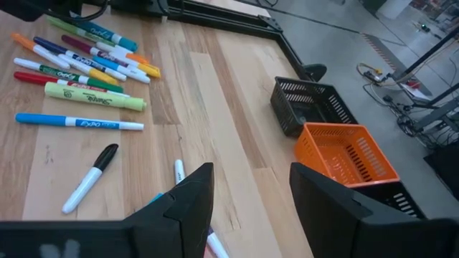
<question>Should the gripper head right in the camera's view if it wants to get sideways closer to the blue-capped marker at (24, 117)?
A. no
B. yes</question>
<answer>A. no</answer>
<question>In photo terms, if a rope tied to the green marker at (70, 76) is pulled leftwards, does the green marker at (70, 76) move toward the centre or away from the centre?
A. away from the centre
B. toward the centre</question>
<answer>A. away from the centre</answer>
